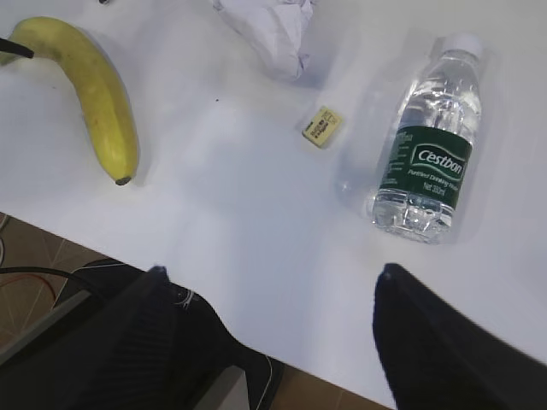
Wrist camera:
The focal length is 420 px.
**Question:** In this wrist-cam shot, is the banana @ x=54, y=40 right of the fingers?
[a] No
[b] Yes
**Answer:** [a]

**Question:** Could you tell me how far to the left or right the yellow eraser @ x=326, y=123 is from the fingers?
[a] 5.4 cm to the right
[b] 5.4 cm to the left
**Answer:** [a]

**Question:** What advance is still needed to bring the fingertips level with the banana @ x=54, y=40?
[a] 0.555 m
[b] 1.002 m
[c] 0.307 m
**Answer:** [c]

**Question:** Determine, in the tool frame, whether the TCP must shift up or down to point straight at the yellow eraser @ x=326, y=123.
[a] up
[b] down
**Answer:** [b]

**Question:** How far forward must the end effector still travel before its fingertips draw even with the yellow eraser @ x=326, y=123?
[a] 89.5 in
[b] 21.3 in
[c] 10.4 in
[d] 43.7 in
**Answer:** [c]

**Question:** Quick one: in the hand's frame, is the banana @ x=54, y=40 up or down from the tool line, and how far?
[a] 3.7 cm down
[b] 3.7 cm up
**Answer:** [b]

